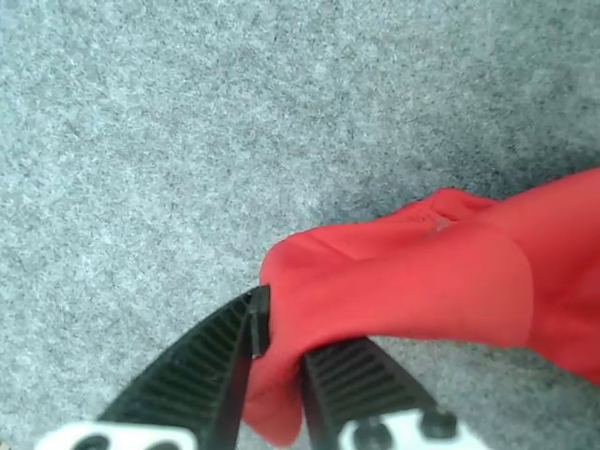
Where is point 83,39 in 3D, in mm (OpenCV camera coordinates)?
(-95, -82, 187)

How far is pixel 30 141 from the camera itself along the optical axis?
19.6 centimetres

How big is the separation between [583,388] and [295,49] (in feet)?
0.669

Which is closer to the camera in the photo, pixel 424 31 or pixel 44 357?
pixel 424 31

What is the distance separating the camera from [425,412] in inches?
3.12

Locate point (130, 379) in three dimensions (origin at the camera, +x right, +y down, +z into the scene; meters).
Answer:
(-0.084, 0.077, 0.213)

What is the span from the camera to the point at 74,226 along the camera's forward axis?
202 millimetres

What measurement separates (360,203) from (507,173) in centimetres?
6.4

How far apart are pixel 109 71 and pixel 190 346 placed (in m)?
0.143

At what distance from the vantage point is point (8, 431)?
222mm

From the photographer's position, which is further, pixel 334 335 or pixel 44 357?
pixel 44 357

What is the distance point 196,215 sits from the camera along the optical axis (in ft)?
0.646

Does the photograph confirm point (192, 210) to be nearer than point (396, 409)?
No

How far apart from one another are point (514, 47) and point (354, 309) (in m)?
0.136

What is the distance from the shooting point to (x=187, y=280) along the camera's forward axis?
0.203 metres

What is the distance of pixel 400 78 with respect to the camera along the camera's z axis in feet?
0.594

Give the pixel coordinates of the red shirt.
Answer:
[413,292]

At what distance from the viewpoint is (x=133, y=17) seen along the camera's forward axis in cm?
18.4
